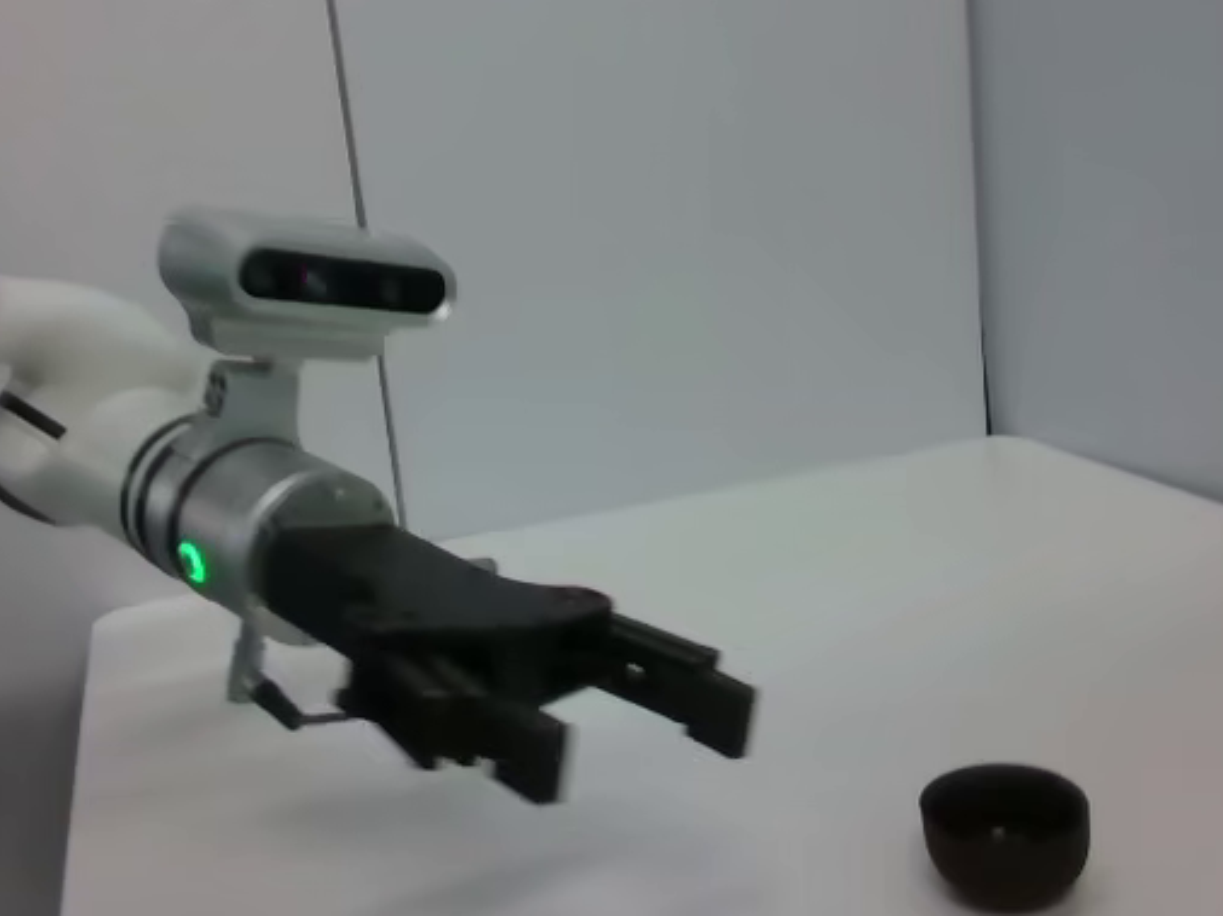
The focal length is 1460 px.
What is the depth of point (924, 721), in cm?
58.2
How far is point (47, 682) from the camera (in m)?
0.809
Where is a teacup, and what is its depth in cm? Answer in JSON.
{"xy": [1006, 832], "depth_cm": 47.0}
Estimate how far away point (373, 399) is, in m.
0.844
